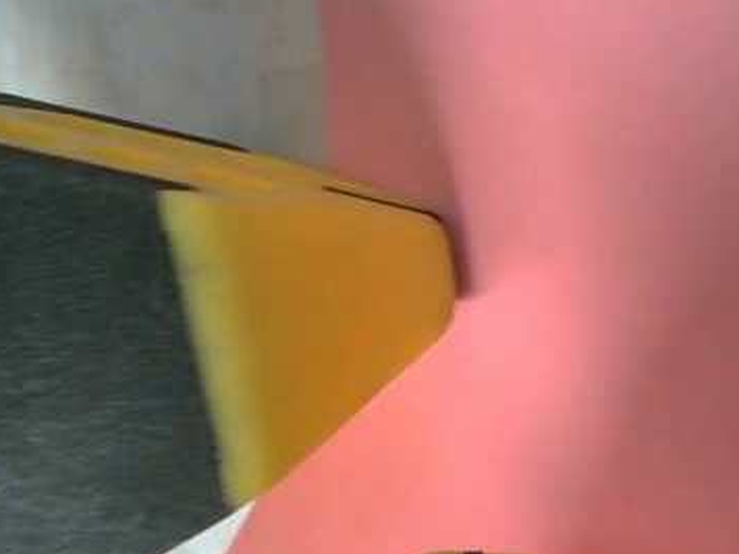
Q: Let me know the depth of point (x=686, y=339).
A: Approximately 3.4 in
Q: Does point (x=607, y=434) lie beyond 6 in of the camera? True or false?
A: False
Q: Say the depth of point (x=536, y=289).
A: Approximately 4.0 in
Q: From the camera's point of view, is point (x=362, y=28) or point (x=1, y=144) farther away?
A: Point (x=362, y=28)
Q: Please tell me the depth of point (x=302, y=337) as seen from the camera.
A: Approximately 3.7 in
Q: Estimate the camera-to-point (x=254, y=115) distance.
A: Approximately 5.5 in
